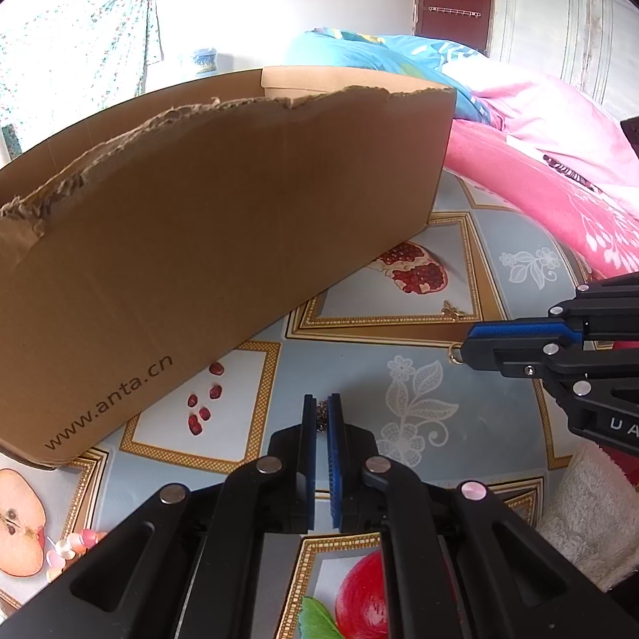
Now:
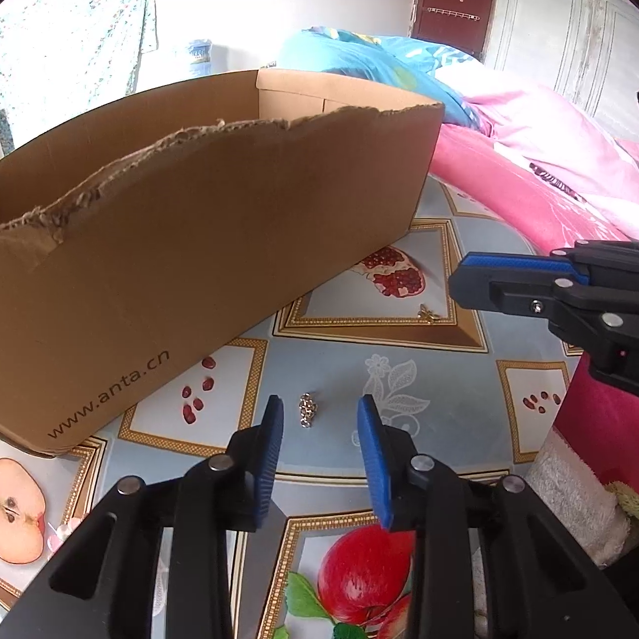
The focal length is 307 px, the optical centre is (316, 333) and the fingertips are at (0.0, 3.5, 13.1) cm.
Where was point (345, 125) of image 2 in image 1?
[354, 107]
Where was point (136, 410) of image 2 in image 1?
[139, 420]
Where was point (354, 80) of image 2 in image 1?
[361, 71]
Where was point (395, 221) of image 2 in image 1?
[413, 214]
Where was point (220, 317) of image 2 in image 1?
[227, 319]
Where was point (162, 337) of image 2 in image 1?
[164, 340]
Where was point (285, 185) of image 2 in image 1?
[293, 172]
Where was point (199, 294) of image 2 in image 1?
[201, 293]
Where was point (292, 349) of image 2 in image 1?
[307, 352]
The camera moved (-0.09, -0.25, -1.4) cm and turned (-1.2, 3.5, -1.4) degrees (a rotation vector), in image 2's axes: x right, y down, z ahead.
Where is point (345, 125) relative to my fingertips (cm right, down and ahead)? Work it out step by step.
Same point in image 1: (354, 107)
Lens distortion: too large to triangulate
Estimated depth: about 11.2 cm
Right of the camera: about 1.3 cm
Down from the camera: about -9.1 cm
From the fingertips = (right, down, depth) - fingertips = (1.3, -9.1, 11.2) - (0.0, 3.5, 13.1) = (1.3, -12.6, -1.9) cm
Between the fingers? no
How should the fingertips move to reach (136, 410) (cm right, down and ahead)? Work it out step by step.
Same point in image 1: (139, 420)
Lens distortion: large, but it has little effect on this depth
Without the rotation = (139, 420) rotated by (1.2, -3.5, 1.4) degrees = (112, 412)
Shift in x = 112 - 136 = -24 px
Pixels from centre = 112 - 316 = -204 px
Depth = (focal length * move right - pixels from centre * move ahead) / shift = (307 * (-0.09) - (-204) * (-1.4)) / (-24) = (-27.63 - 285.6) / (-24) = -313.23 / (-24) = 13.1 cm
Right of the camera: about -9.0 cm
Down from the camera: about 3.9 cm
From the fingertips = (right, down, depth) - fingertips = (-9.0, 3.9, 13.1) - (0.0, 3.5, 13.1) = (-9.0, 0.4, 0.0) cm
Between the fingers? no
